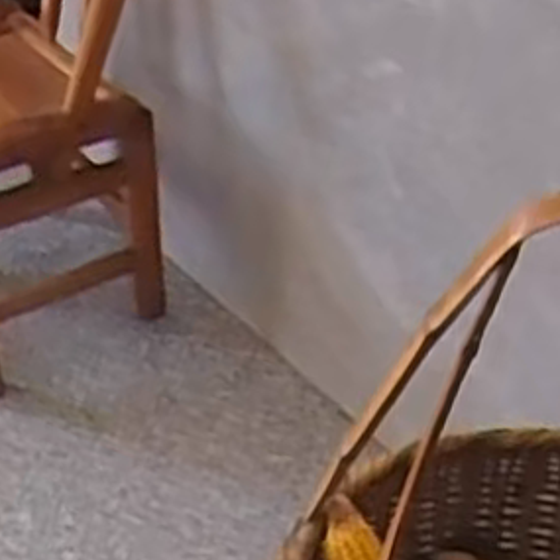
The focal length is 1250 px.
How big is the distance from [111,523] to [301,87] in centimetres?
49.8

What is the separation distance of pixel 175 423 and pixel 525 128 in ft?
1.828

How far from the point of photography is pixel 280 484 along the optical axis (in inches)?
51.48

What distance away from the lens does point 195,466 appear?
1.320 m

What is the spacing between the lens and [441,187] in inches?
43.76

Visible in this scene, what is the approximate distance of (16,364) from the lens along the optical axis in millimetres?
1432

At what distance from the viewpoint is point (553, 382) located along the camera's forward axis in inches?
41.76

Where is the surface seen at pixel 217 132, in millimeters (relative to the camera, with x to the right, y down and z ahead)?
(-73, -171, 1462)

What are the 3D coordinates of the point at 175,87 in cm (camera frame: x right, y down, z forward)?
(-12.1, -22.3, 145.8)

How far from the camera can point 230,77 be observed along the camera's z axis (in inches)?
55.08

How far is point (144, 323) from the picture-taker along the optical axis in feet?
4.980

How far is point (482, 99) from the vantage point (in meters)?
1.059

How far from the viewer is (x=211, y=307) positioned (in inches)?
60.62

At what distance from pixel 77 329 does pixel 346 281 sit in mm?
369

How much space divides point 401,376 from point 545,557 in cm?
34.2

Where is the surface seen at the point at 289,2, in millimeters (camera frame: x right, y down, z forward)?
(9, -277, 1263)

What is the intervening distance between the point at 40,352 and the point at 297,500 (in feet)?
1.214
